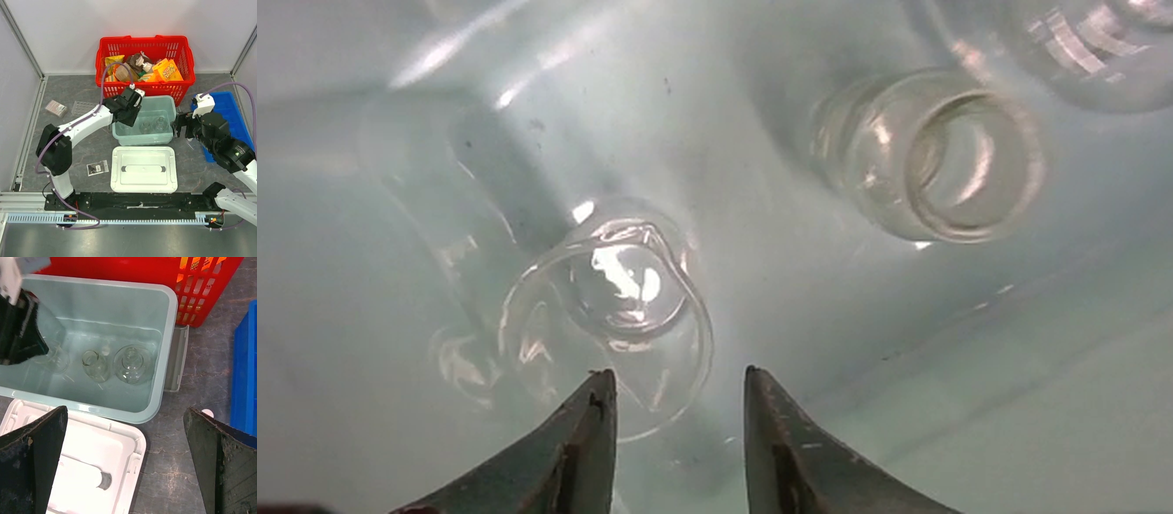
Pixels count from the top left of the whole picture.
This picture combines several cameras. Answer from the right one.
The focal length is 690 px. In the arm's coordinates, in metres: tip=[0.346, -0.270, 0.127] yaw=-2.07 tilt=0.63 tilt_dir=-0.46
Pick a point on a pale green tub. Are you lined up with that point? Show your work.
Pale green tub: at (292, 35)
Going straight down, the gripper lands at: (690, 289)
Gap right in the picture: about -0.075 m
Gap up in the picture: about 0.073 m
Picture right, in the arm's axes = (cos(yaw), sin(yaw)) = (cos(-2.07), sin(-2.07)) = (-0.479, -0.878)
Picture up, in the arm's axes = (-sin(yaw), cos(yaw)) = (0.878, -0.479)
Move = gap right * picture right + gap up * picture up = -0.075 * (-0.479, -0.878) + 0.073 * (0.878, -0.479) = (0.100, 0.031) m
Target = tip + move = (0.346, -0.270) + (0.100, 0.031) = (0.446, -0.239) m
Length of the move = sqrt(0.100^2 + 0.031^2) = 0.105 m
Lined up (within 0.02 m)? 0.105 >= 0.02, so no
